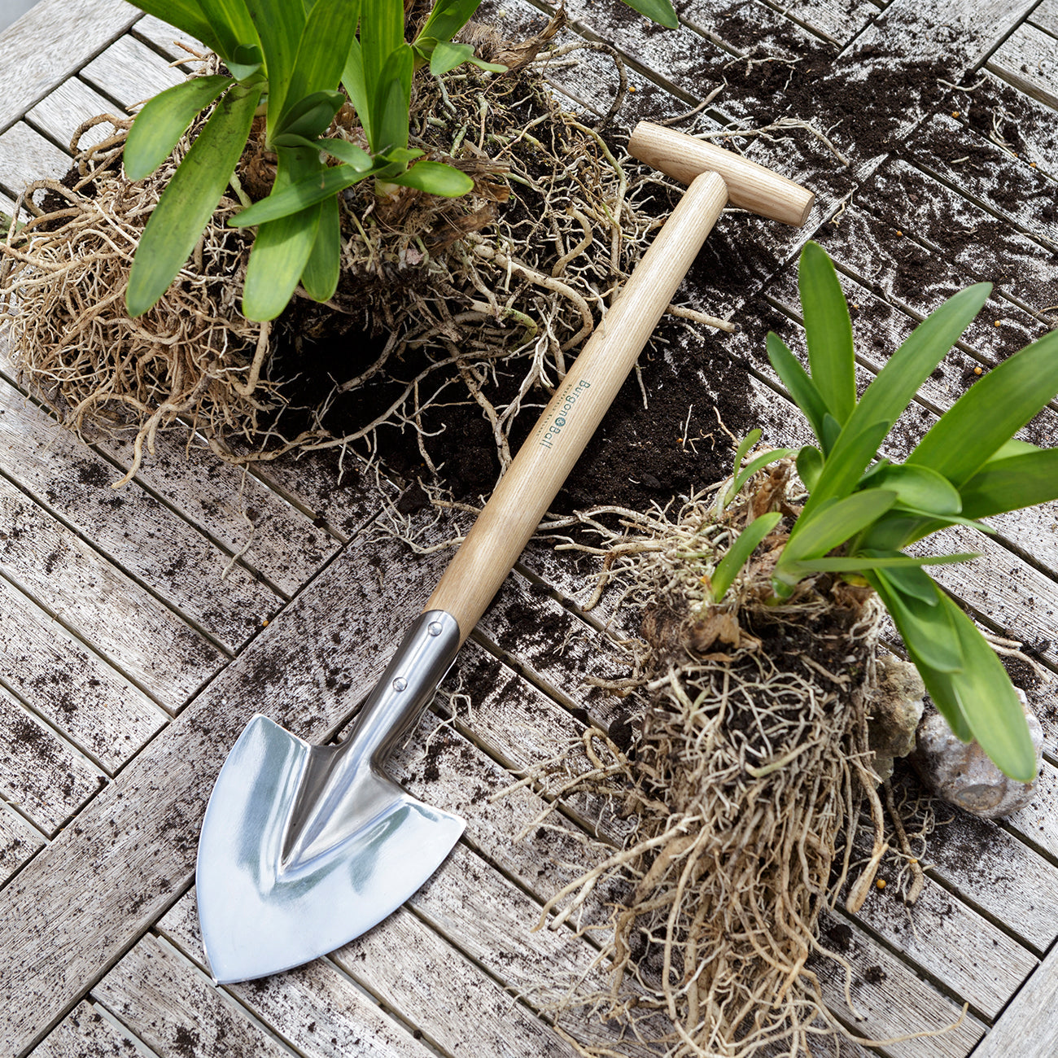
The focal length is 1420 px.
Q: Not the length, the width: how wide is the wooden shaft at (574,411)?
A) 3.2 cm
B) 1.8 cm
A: A
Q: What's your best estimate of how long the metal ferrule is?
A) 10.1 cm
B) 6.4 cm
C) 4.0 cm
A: A
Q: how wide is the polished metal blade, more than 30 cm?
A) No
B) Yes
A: A
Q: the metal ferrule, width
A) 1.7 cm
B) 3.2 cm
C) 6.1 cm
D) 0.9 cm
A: B
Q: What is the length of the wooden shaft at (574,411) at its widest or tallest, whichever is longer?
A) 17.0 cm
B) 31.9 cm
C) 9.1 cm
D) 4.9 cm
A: B
